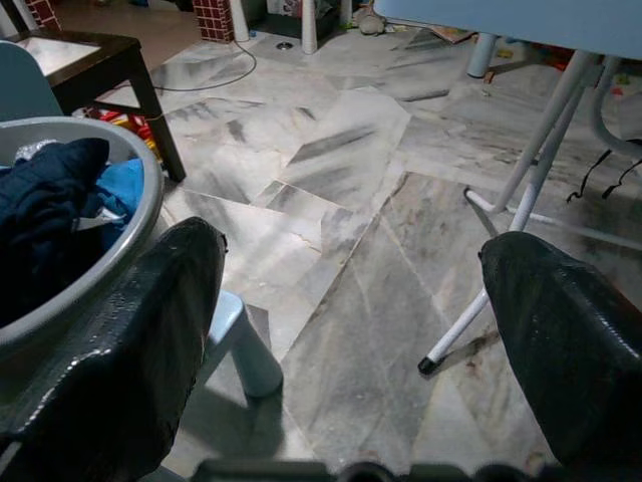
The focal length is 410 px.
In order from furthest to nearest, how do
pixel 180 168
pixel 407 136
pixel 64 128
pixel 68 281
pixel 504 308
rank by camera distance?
1. pixel 407 136
2. pixel 180 168
3. pixel 64 128
4. pixel 68 281
5. pixel 504 308

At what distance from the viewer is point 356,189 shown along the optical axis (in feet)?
3.928

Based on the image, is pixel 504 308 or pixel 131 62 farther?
pixel 131 62

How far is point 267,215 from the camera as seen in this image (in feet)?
3.711

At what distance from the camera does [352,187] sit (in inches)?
47.42

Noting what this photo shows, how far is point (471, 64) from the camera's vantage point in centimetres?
162.1

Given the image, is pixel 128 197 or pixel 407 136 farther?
pixel 407 136

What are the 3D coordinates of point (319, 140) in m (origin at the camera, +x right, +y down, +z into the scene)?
(-0.006, -0.327, 1.372)

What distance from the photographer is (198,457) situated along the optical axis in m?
0.737

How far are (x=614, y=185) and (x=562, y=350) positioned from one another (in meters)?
1.377

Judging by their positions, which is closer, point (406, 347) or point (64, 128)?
point (64, 128)

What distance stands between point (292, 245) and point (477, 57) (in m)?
1.135

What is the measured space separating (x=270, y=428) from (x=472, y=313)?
17.70 inches

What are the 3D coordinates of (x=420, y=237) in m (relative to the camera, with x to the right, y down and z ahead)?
(0.260, 0.000, 1.065)

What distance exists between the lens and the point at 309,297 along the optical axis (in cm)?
95.0

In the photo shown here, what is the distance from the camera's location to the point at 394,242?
1.056 metres

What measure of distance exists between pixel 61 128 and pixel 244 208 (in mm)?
701

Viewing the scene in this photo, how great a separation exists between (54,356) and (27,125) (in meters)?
0.530

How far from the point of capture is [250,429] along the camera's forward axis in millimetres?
768

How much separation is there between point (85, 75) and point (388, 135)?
89.0cm

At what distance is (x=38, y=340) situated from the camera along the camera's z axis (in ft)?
0.921

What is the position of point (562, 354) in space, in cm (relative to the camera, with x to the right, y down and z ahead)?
(4.2, 2.1, 7.1)

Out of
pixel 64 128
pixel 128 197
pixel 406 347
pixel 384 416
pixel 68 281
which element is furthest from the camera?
pixel 406 347
